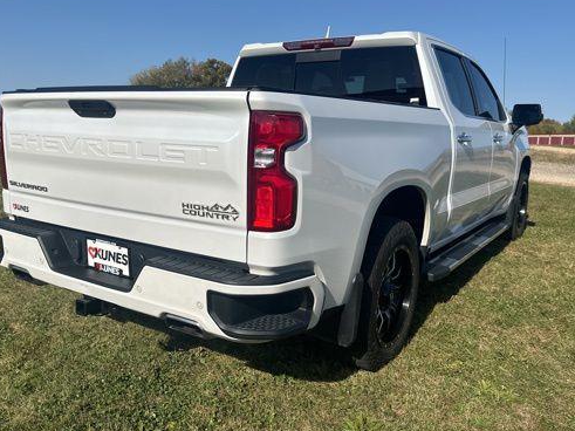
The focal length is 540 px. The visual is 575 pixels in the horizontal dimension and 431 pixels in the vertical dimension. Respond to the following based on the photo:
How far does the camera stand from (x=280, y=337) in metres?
2.40

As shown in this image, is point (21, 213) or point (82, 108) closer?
point (82, 108)

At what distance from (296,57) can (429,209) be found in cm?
168

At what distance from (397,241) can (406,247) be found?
204 millimetres

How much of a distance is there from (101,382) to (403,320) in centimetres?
188

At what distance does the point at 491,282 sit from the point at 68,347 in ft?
12.0

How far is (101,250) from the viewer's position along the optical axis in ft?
9.51

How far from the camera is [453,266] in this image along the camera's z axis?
157 inches

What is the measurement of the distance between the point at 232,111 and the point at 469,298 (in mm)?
3128

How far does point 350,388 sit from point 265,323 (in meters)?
0.96

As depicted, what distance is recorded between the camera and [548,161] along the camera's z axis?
23107 mm

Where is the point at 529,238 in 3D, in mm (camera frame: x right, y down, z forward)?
(3056, 287, 7062)

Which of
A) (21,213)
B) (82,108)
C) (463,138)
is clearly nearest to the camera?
(82,108)

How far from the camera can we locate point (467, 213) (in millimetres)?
4649

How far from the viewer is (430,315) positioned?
4.21 meters

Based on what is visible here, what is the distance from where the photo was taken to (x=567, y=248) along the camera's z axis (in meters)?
6.54

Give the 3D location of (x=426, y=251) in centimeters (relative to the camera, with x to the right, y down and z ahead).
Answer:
(95, 24, 377)

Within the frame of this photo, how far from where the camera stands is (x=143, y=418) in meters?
2.71

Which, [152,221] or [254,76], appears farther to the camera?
[254,76]

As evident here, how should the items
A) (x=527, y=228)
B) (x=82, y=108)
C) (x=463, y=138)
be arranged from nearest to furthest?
(x=82, y=108) → (x=463, y=138) → (x=527, y=228)

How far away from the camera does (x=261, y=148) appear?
2278 millimetres

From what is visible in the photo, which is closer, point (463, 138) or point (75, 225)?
point (75, 225)

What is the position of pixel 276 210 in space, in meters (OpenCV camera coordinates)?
(-0.05, -0.02, 2.31)
